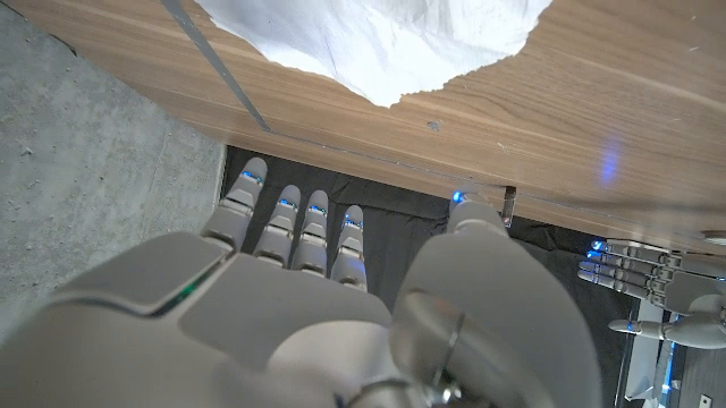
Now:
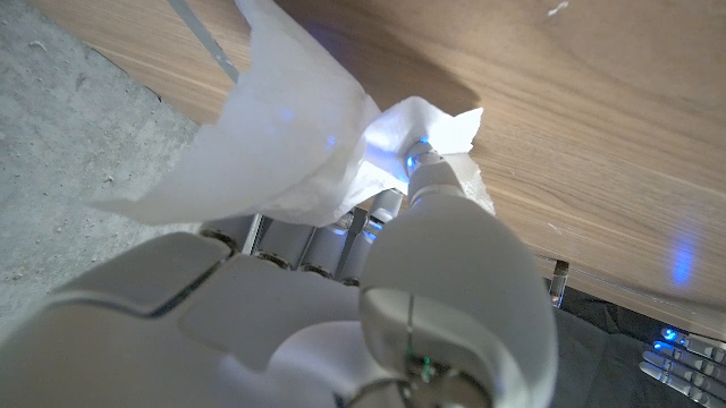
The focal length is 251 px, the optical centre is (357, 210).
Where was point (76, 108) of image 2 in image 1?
out of view
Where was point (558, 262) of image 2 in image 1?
[507, 188]
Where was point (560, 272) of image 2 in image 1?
[509, 196]
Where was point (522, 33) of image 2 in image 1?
out of view
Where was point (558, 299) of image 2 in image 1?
[509, 220]
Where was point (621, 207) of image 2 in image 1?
[554, 109]
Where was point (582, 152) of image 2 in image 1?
[522, 47]
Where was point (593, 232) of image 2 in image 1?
[534, 144]
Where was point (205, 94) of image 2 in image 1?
[134, 36]
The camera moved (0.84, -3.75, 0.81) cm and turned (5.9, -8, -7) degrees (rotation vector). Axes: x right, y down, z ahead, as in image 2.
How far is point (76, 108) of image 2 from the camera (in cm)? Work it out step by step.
Same point in image 1: out of view, so can't triangulate
Depth by eye ≈ 31.4 cm
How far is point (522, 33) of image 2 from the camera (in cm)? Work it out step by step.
Same point in image 1: out of view, so can't triangulate
Depth by eye ≈ 10.2 cm
